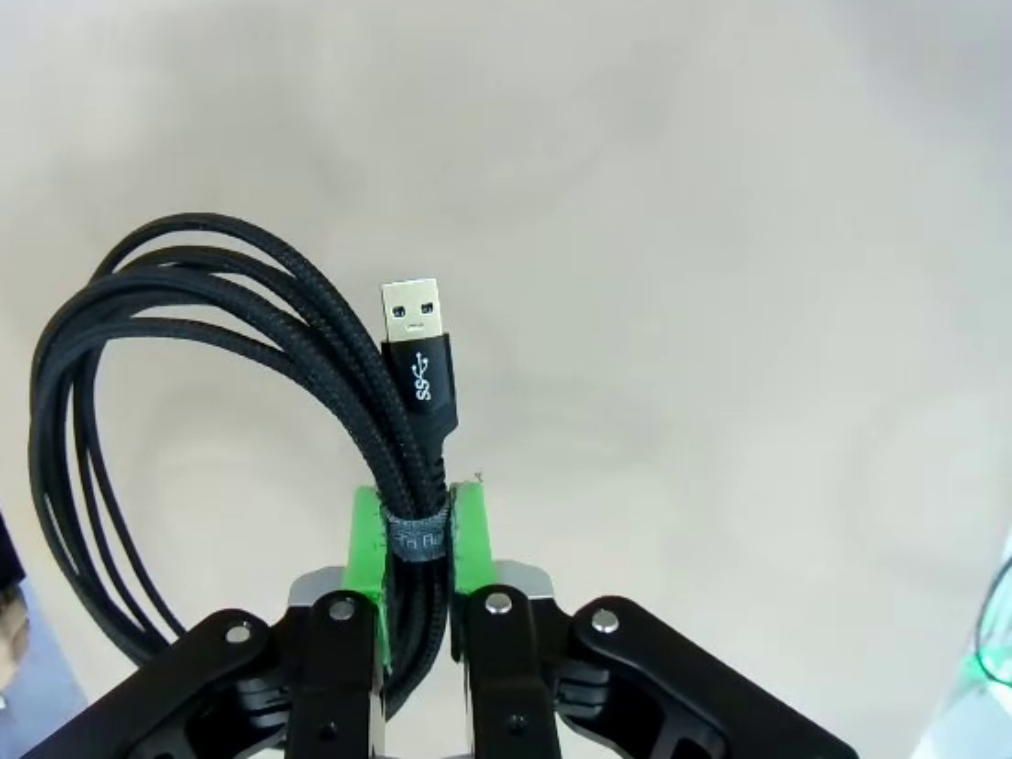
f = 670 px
The USB plug: how wide?
1.2 centimetres
Find the distance between the USB plug and the camera.
[1] 7.4 centimetres
[2] 13.3 centimetres
2
The USB plug length?
[1] 2.0 centimetres
[2] 1.1 centimetres
[3] 3.6 centimetres
[4] 0.6 centimetres
3
